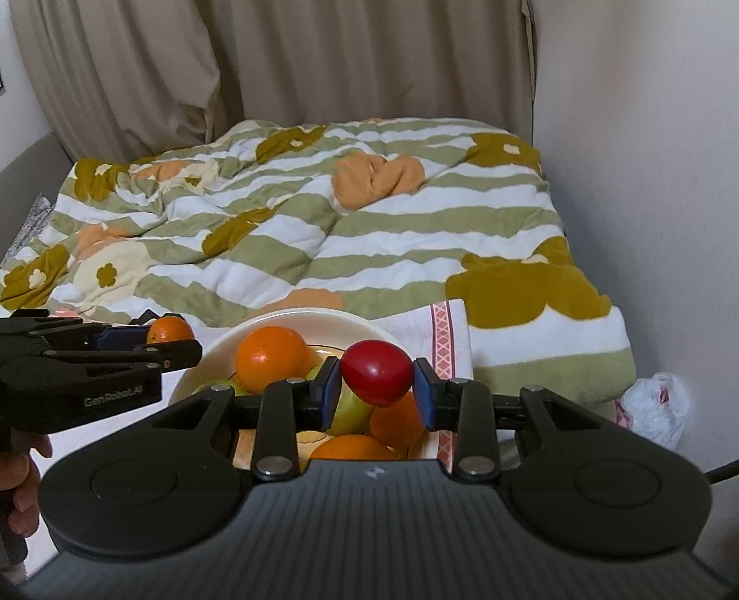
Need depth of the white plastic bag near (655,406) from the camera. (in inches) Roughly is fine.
The white plastic bag near (655,406) sits about 16 in away.
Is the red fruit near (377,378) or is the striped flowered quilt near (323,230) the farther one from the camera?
the striped flowered quilt
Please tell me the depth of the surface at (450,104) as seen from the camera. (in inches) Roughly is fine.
Approximately 46 in.
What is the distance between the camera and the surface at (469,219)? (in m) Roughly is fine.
I'd say 0.65 m.
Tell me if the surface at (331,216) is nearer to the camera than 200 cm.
yes
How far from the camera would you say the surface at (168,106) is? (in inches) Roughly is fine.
It's roughly 42 in from the lens.
